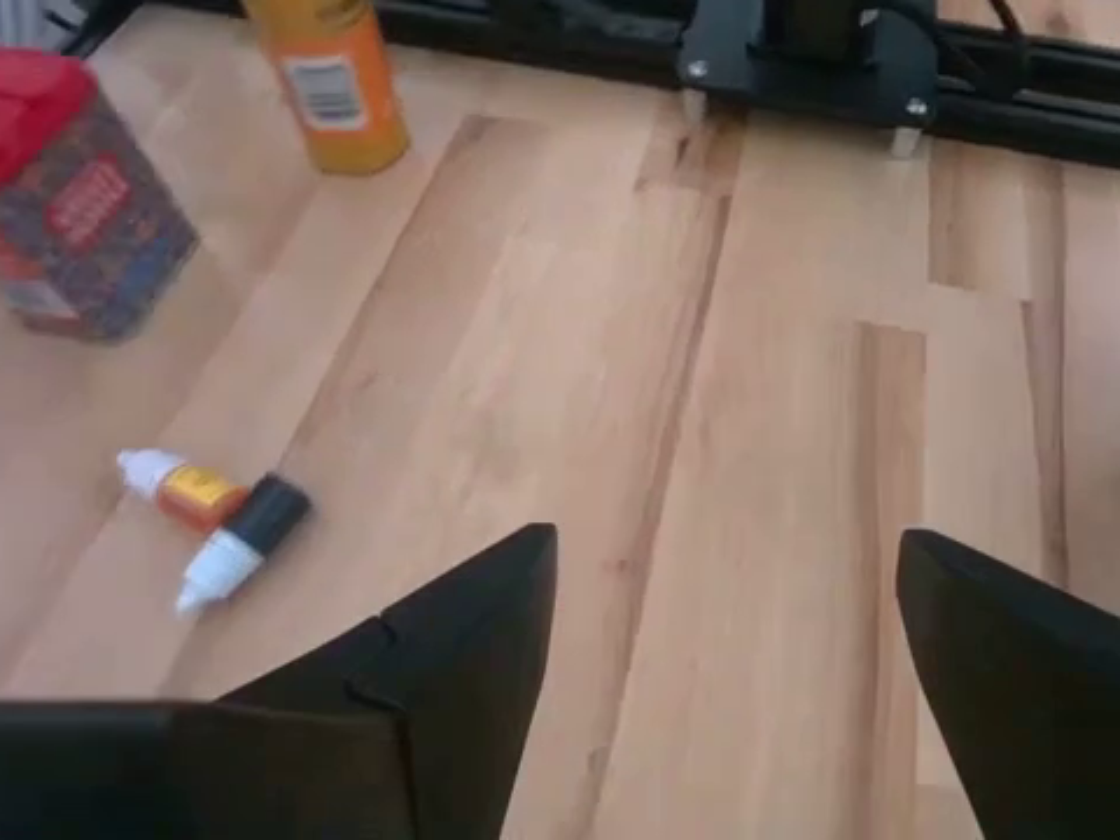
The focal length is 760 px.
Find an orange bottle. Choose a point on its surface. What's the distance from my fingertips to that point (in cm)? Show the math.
Where the fingertips would meet: at (745, 553), depth: about 10.9 cm
Orange bottle: at (353, 82), depth: about 31.2 cm
Ahead = object depth - fingertip depth = 31.2 - 10.9 = 20.3 cm
Right of the fingertips: about -14.2 cm
Down from the fingertips: about -16.0 cm
Straight-line distance = sqrt(ahead^2 + right^2 + down^2) = sqrt(20.3^2 + (-14.2)^2 + (-16.0)^2) = 29.5 cm
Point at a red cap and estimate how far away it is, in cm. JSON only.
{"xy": [10, 92], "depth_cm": 24.4}
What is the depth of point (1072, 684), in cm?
6.7
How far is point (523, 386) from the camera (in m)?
0.293
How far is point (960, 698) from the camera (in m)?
0.087
